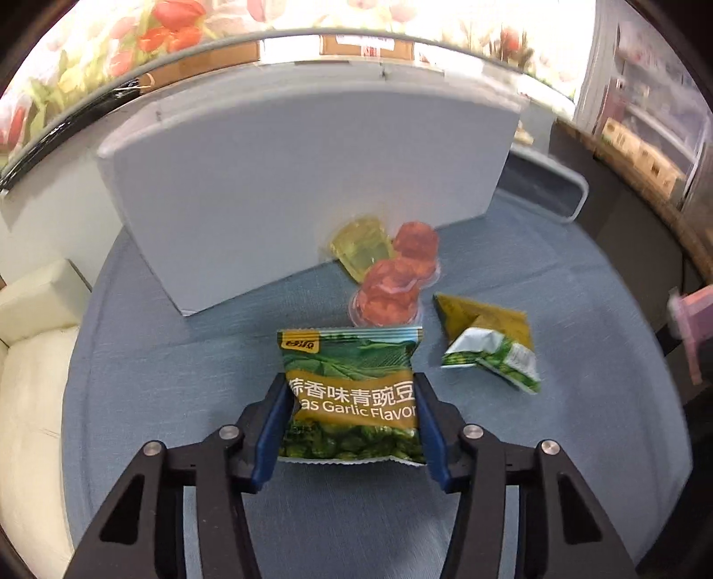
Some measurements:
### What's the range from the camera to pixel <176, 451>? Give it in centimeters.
Pixel <176, 451> sits about 6.5 cm away.

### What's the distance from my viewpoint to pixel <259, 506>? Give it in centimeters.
Around 9.7 cm.

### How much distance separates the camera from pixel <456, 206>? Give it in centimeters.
It's about 21.0 cm away.

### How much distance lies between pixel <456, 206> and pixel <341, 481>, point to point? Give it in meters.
0.216 m or so.

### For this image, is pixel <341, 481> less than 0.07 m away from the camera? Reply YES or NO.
NO

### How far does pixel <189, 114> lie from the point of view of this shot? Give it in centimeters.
The depth is 7.6 cm.

